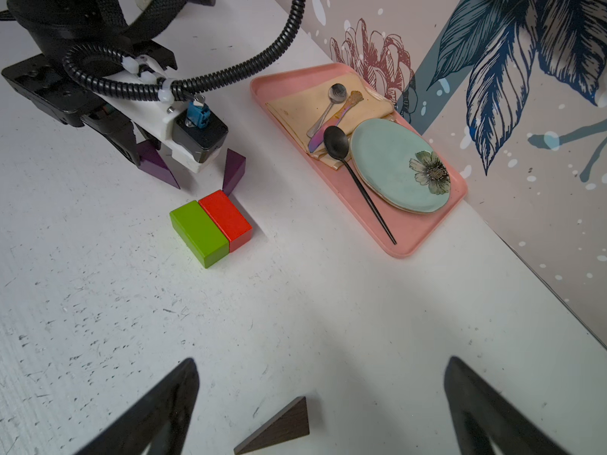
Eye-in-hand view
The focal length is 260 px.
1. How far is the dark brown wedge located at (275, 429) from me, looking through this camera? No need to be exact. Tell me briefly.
The camera sees the dark brown wedge located at (275, 429) at a depth of 21 centimeters.
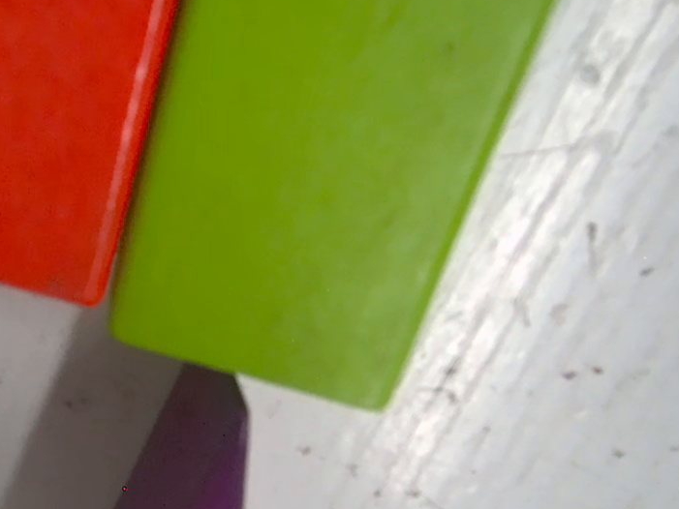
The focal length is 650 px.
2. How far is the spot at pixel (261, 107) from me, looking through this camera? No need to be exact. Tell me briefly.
The camera sees the spot at pixel (261, 107) at a depth of 6 centimeters.
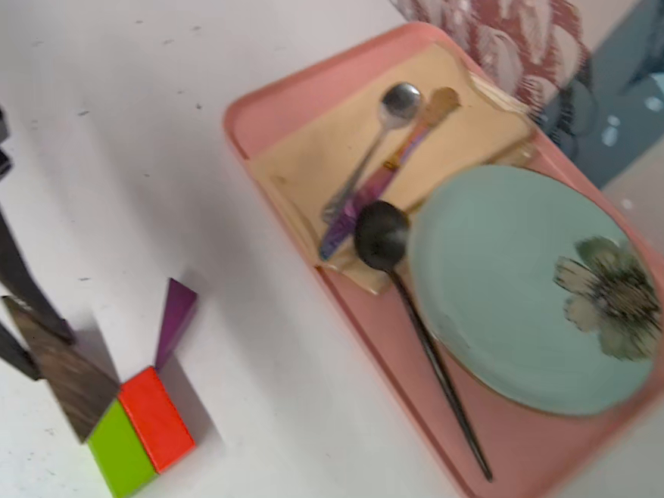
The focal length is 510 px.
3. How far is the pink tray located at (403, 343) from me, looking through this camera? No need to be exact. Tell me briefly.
The camera sees the pink tray located at (403, 343) at a depth of 42 centimeters.
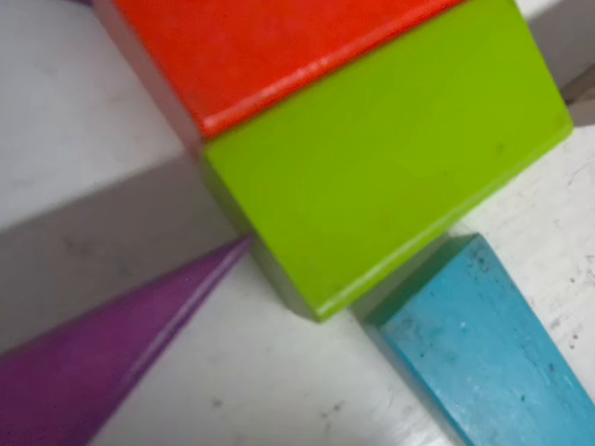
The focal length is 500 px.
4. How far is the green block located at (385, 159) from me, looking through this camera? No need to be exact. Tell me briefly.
The camera sees the green block located at (385, 159) at a depth of 8 centimeters.
